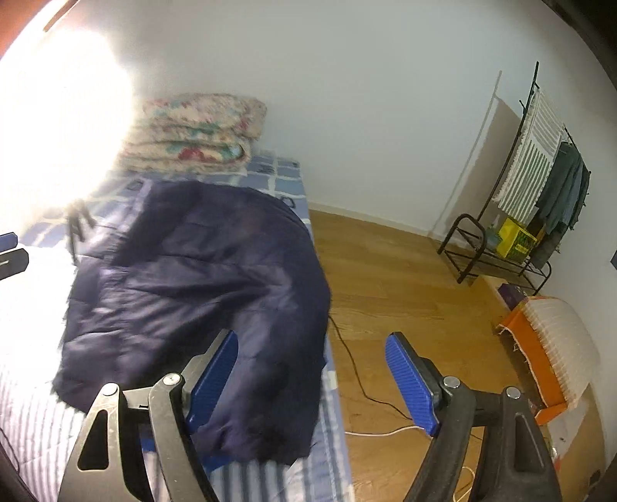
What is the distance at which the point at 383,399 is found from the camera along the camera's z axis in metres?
0.636

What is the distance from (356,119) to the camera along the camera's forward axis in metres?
1.109

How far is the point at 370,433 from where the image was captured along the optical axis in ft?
1.761

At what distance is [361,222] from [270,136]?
0.784 meters

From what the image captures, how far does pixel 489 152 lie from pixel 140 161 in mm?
2074

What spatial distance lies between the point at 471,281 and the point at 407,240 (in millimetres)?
530

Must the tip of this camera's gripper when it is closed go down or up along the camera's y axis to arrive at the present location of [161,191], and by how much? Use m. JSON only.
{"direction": "up", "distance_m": 0.140}

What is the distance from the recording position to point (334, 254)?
117.7 cm

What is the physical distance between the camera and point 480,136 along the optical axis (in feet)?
3.776

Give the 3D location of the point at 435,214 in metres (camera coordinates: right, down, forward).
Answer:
(0.908, -0.363, 1.548)

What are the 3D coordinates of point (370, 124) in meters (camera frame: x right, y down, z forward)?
(0.327, -0.773, 1.132)

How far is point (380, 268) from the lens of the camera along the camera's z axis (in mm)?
1183

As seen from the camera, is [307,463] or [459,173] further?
[459,173]

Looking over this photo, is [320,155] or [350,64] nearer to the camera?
[350,64]

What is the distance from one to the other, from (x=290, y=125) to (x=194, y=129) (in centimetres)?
59.0

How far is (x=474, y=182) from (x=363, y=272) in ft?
3.875

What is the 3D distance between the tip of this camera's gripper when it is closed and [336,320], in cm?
75.7

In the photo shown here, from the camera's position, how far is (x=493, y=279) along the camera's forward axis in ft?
3.960

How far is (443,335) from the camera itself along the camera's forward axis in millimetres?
911

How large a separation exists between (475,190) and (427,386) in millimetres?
1913

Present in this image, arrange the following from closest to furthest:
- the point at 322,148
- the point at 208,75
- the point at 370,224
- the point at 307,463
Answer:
the point at 307,463 → the point at 208,75 → the point at 322,148 → the point at 370,224

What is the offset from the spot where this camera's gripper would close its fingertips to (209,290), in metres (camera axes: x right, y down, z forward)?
(-0.098, -0.011, 0.084)

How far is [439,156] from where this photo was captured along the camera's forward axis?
126.4 cm

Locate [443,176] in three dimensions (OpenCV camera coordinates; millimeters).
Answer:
(898, -593, 1359)

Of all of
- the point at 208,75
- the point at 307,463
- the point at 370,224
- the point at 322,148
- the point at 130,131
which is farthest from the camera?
the point at 370,224

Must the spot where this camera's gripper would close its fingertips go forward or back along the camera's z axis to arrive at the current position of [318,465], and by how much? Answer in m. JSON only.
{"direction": "forward", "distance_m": 0.084}
